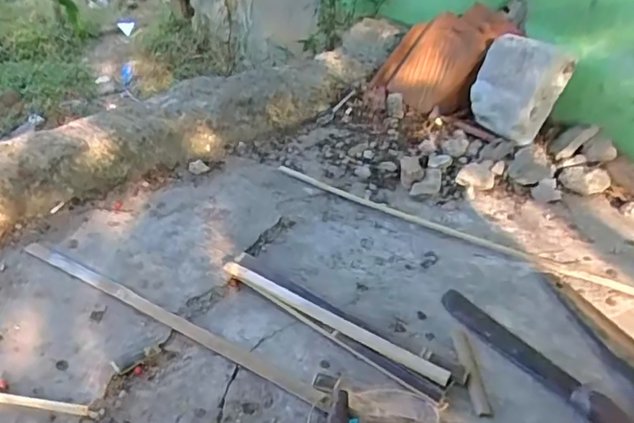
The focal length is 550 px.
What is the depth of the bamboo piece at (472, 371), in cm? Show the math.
Edge pixels: (457, 327), (484, 416)
Real span ~ 14.0 cm
Apparent span = sqrt((484 - 457)**2 + (416 - 327)**2) = 93 px
Depth = focal length * real span / apparent span = 550 * 14.0 / 93 = 82.8 cm
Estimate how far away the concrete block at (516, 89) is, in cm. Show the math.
Edge pixels: (541, 40), (496, 134)
Real span ~ 25.3 cm
Apparent span = sqrt((541 - 496)**2 + (134 - 40)**2) = 104 px
Depth = focal length * real span / apparent span = 550 * 25.3 / 104 = 133.8 cm
